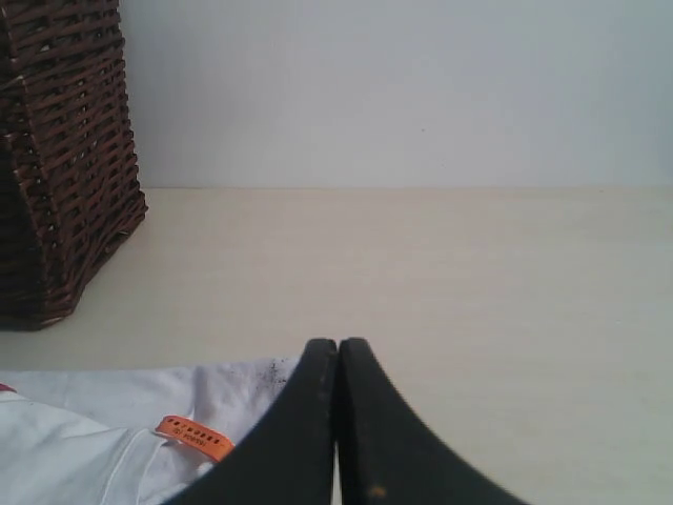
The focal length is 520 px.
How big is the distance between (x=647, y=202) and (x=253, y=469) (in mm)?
694

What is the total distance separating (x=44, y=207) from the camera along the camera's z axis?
0.398 metres

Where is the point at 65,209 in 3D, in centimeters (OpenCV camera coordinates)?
(-21.7, -1.9, 42.3)

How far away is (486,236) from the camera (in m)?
0.566

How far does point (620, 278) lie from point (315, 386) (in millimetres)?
485

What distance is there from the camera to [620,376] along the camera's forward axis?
380 millimetres

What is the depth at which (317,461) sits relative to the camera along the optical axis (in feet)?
0.231

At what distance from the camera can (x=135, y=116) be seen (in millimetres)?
635

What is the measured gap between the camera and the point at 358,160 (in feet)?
2.177

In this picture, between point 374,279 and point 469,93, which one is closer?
point 374,279

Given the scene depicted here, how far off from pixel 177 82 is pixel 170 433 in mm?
430

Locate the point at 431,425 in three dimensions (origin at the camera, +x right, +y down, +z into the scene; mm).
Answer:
(64, 126, 341)

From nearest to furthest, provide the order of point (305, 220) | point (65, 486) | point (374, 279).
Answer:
point (65, 486)
point (374, 279)
point (305, 220)

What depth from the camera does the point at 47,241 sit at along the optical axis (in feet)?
1.343

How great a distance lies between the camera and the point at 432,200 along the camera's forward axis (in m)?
0.647

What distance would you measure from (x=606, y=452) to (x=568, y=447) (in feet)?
0.072

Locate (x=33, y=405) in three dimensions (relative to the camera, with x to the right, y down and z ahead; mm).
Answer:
(-200, 114, 348)

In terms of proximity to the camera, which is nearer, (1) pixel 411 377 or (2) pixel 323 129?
(1) pixel 411 377

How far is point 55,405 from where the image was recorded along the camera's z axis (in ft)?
1.156

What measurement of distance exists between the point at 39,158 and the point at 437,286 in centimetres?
34.3

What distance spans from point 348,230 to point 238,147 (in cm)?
19.1

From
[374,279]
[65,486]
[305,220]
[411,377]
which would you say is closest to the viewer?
[65,486]

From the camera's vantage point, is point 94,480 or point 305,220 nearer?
point 94,480
